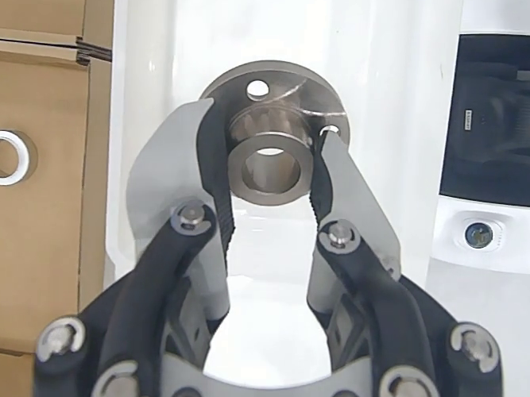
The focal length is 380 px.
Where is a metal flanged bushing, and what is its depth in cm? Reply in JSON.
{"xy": [276, 106], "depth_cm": 12.5}
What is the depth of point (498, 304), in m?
1.124
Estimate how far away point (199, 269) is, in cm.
8.7
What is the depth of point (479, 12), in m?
0.644
